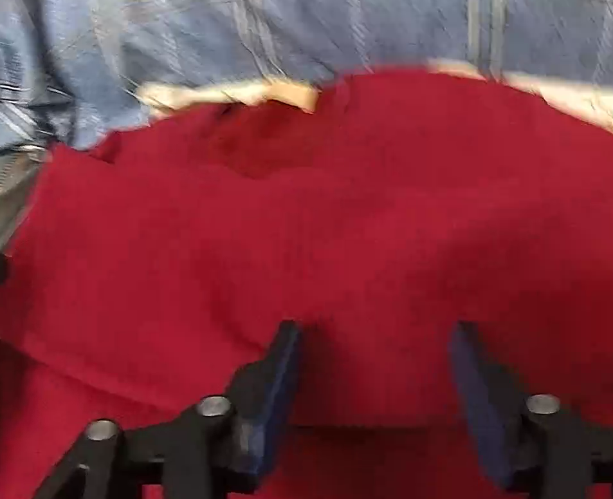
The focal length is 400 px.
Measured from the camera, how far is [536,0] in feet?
0.481

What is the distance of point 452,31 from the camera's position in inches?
7.03

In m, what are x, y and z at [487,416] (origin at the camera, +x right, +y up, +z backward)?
(0.035, -0.035, -0.069)

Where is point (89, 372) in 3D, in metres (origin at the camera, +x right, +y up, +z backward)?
(-0.088, -0.049, -0.135)

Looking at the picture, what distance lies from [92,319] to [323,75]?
0.186m

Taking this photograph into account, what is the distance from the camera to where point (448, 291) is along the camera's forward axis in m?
0.110

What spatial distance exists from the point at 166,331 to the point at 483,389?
0.348 ft

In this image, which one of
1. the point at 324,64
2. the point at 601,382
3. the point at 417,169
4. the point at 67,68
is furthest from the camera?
the point at 67,68

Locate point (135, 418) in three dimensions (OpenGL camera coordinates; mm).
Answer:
(-64, -60, -124)

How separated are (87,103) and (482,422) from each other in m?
0.386

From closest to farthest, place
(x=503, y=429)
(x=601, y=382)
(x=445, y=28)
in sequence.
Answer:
(x=503, y=429)
(x=601, y=382)
(x=445, y=28)

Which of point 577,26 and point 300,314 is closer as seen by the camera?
point 300,314

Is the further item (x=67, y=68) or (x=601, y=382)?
(x=67, y=68)

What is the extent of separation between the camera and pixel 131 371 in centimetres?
13.2

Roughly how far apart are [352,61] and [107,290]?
0.179m

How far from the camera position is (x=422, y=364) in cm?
10.2

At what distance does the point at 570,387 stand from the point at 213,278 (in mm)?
121

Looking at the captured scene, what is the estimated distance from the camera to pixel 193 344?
0.129m

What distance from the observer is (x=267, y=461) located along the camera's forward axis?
0.068m

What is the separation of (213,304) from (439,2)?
7.16 inches

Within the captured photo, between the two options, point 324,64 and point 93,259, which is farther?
point 324,64

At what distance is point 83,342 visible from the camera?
0.142m

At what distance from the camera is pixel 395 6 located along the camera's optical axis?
179 millimetres
